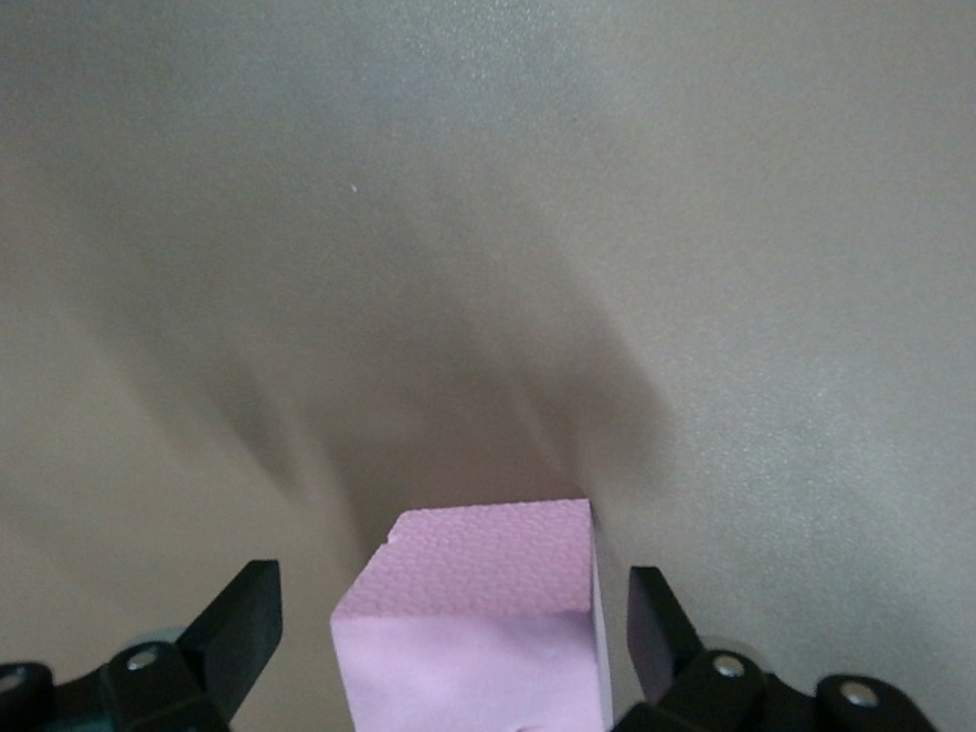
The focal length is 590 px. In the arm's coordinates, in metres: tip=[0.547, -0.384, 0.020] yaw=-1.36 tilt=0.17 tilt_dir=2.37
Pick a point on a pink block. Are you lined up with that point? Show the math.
Pink block: pixel (468, 624)
Going straight down, the gripper lands at: (455, 596)
Offset right in the image ≈ 0.010 m
Offset up in the image ≈ 0.013 m (measured parallel to the ground, though from here the point appears below the landing spot)
Image right, in the arm's axes = (cos(yaw), sin(yaw)) = (cos(-1.36), sin(-1.36)) = (0.209, -0.978)
Image up, in the arm's axes = (-sin(yaw), cos(yaw)) = (0.978, 0.209)
Move = offset right × image right + offset up × image up = 0.010 × (0.209, -0.978) + 0.013 × (0.978, 0.209) = (0.015, -0.007) m
Target = tip + move = (0.547, -0.384) + (0.015, -0.007) = (0.562, -0.391) m
Distance to move = √(0.015² + (-0.007)²) = 0.017 m
Lined up (within 0.02 m)? 0.017 < 0.02, so yes
